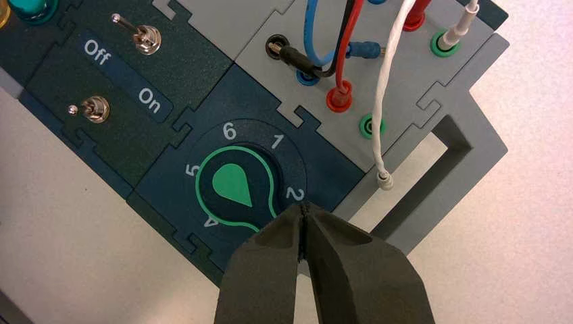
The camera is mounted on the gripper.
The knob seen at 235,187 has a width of 4.2 centimeters.
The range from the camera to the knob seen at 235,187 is 14.9 centimeters.
